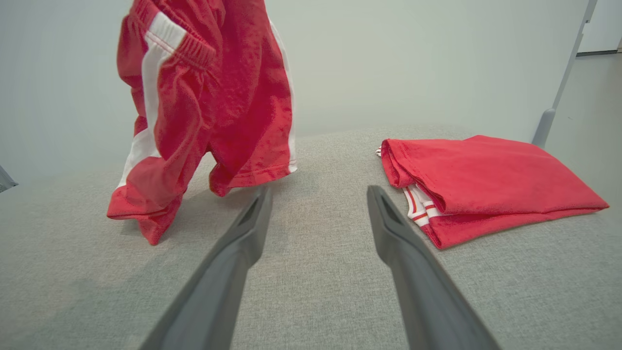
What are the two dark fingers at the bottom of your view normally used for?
They are used for gripping and picking up objects.
Checking: how far is pixel (175,93) from my camera right now (centimetres)? Reply in plain English.
Pixel (175,93) lies at roughly 18.4 cm from the camera.
From the viewpoint of this shot, is pixel (379,25) under 100 cm away? (yes/no)
yes
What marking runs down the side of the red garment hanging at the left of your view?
A white stripe
Does the camera see the red jersey shorts seen at (203,96) at a greater distance than pixel (396,63)? (yes/no)
no
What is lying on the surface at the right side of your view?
It is a folded piece of red clothing with white trim.
